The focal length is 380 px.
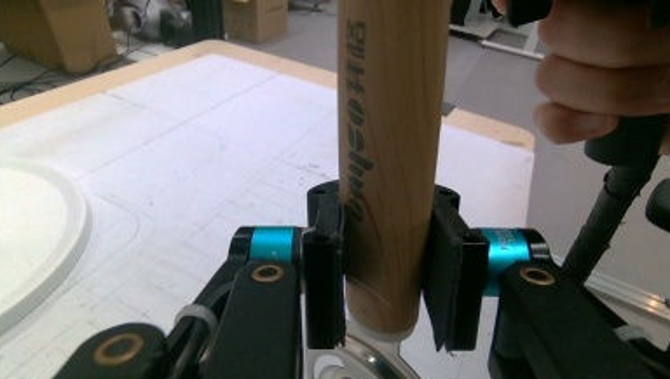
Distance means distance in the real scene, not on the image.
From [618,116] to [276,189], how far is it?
27.4 centimetres

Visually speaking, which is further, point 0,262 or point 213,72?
point 213,72

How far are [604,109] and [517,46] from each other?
3511 millimetres

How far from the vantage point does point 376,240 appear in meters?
0.09

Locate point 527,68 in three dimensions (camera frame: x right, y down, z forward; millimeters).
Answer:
(1411, -880, 2735)

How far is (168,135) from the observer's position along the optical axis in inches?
16.24

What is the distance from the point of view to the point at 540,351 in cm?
5.5

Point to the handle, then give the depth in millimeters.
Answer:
[393,135], 78 millimeters

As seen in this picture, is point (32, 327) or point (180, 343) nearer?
point (180, 343)

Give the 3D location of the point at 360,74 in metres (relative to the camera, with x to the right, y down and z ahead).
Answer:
(0.005, -0.023, 0.075)

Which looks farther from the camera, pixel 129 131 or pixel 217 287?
pixel 129 131

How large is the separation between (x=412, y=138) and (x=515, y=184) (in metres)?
0.37

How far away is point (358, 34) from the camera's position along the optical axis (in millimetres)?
73

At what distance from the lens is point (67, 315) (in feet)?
0.79

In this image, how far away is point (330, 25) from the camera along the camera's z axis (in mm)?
3049

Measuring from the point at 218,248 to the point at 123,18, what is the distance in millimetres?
2476

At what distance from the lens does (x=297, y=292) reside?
67 mm

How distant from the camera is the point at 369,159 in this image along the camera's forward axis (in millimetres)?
81
